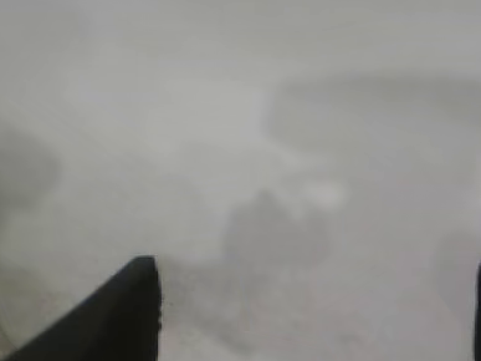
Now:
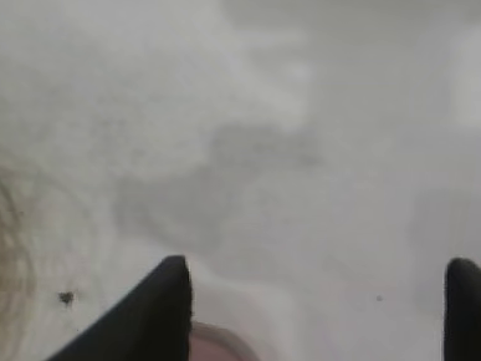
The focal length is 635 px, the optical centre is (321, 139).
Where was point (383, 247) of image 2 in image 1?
out of view
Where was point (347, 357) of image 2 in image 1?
out of view
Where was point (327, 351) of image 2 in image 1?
out of view
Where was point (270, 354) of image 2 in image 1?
out of view
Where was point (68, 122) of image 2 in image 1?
hidden
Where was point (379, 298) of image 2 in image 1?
out of view
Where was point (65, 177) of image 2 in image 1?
out of view
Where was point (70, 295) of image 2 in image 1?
out of view
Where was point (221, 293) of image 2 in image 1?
out of view
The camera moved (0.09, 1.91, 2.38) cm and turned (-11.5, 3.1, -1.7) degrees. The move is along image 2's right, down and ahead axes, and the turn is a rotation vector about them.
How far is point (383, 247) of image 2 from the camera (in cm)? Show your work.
Match in image 1: out of view, so can't triangulate
Depth by eye ≈ 22.3 cm
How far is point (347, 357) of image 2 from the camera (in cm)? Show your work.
Match in image 1: out of view, so can't triangulate
Depth by eye ≈ 22.8 cm
